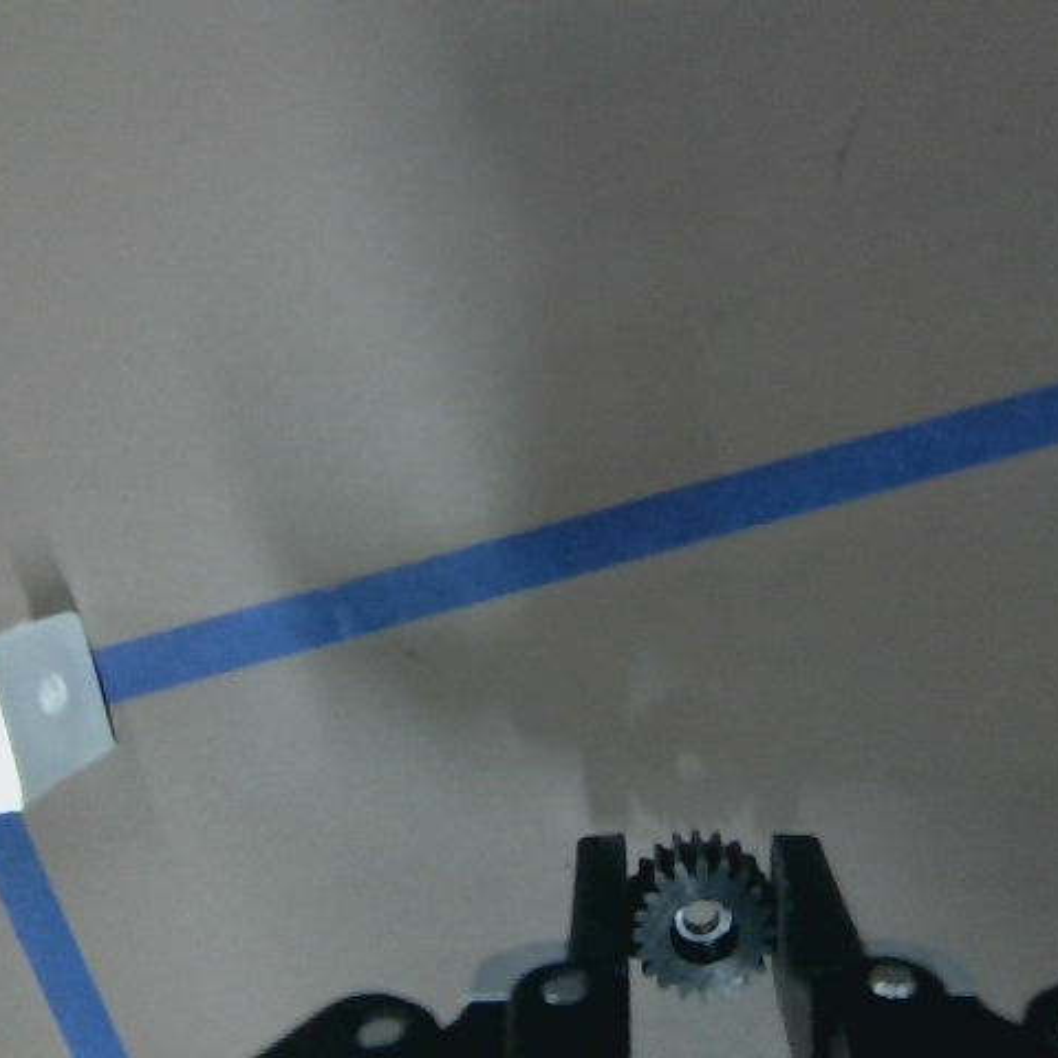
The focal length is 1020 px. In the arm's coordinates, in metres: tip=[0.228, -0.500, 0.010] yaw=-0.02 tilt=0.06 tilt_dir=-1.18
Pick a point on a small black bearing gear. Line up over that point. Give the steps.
Small black bearing gear: at (697, 931)
Where the gripper would land: (697, 899)
Error right in the image ~ -0.001 m
Error up in the image ~ 0.002 m
Image right, in the arm's axes = (cos(yaw), sin(yaw)) = (cos(-0.02), sin(-0.02)) = (1.000, -0.020)
Image up, in the arm's axes = (-sin(yaw), cos(yaw)) = (0.020, 1.000)
Move = error right * image right + error up * image up = -0.001 * (1.000, -0.020) + 0.002 * (0.020, 1.000) = (-0.001, 0.002) m
New position = tip + move = (0.228, -0.500) + (-0.001, 0.002) = (0.227, -0.498) m
Length of the move = sqrt((-0.001)**2 + 0.002**2) = 0.002 m
Lined up before moving (within 0.02 m)? 0.002 < 0.02, so yes
